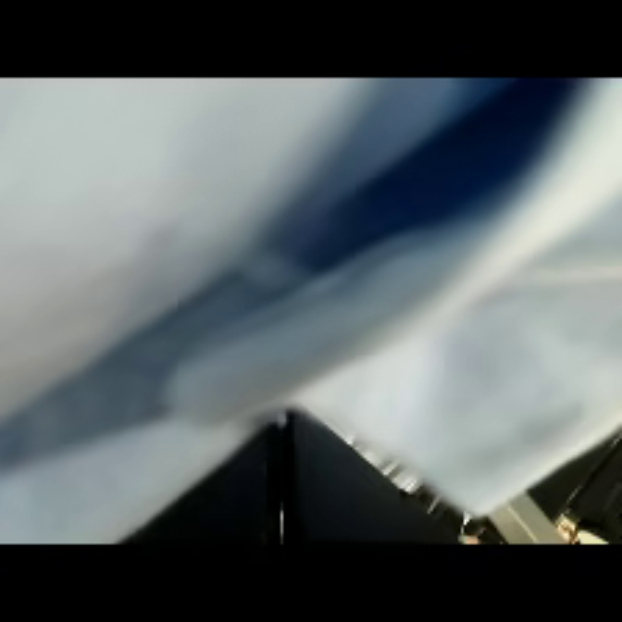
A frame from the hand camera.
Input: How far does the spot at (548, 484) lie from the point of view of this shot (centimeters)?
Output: 45.0 cm.
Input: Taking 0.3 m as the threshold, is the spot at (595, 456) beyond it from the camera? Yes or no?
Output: Yes.
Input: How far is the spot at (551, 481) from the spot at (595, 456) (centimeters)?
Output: 3.4 cm.
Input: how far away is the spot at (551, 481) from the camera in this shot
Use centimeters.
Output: 45.0 cm.
